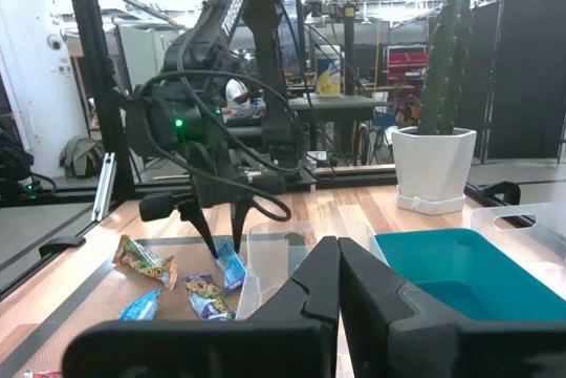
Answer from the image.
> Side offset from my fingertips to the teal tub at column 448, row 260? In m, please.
0.16 metres to the right
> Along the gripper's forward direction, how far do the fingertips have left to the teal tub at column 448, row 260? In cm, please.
26 centimetres
